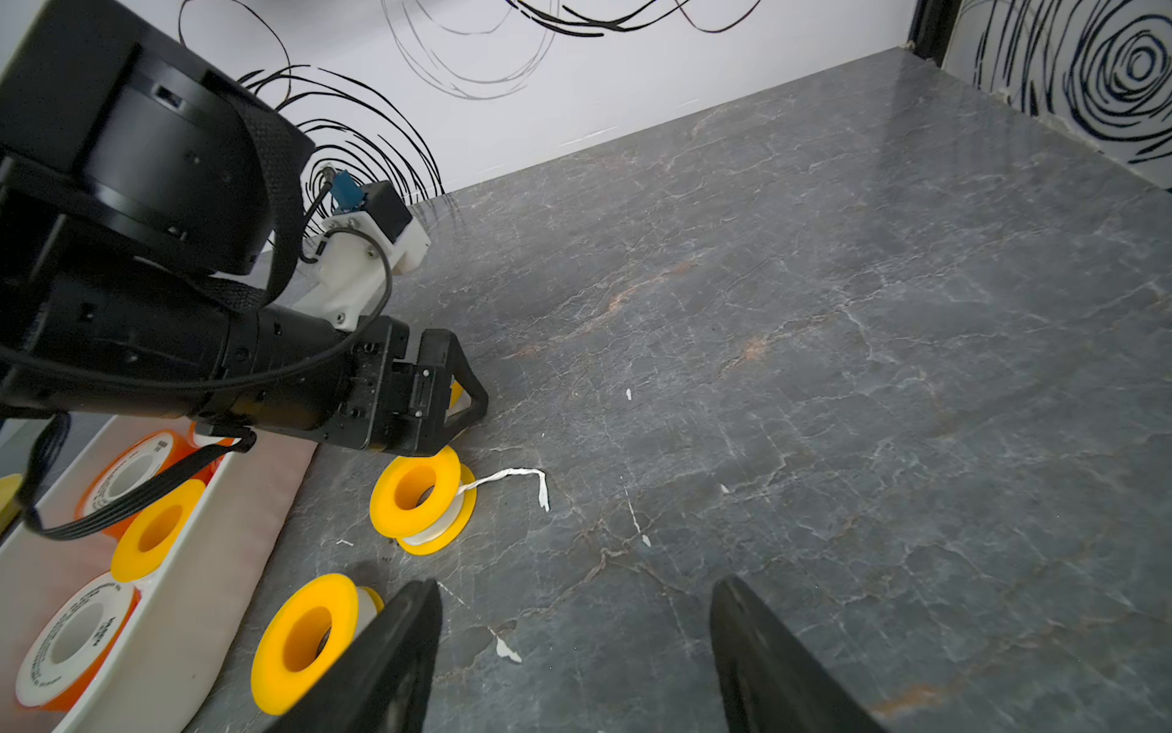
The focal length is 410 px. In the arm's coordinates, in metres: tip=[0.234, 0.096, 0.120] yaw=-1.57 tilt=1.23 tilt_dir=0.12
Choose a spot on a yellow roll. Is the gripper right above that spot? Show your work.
Yellow roll: at (315, 627)
Where the gripper would land: (661, 679)
Offset right in the image ~ -0.180 m
Offset up in the image ~ 0.023 m
Image right, in the arm's axes = (cos(yaw), sin(yaw)) = (cos(-1.57), sin(-1.57)) = (0.001, -1.000)
Image up, in the arm's axes = (-sin(yaw), cos(yaw)) = (1.000, 0.001)
Move = offset right * image right + offset up * image up = -0.180 * (0.001, -1.000) + 0.023 * (1.000, 0.001) = (0.023, 0.180) m
Goal = tip + move = (0.234, 0.096) + (0.023, 0.180) = (0.257, 0.276) m
Length of the move = sqrt(0.023**2 + 0.180**2) = 0.181 m
Lined up (within 0.02 m)? 0.181 >= 0.02, so no
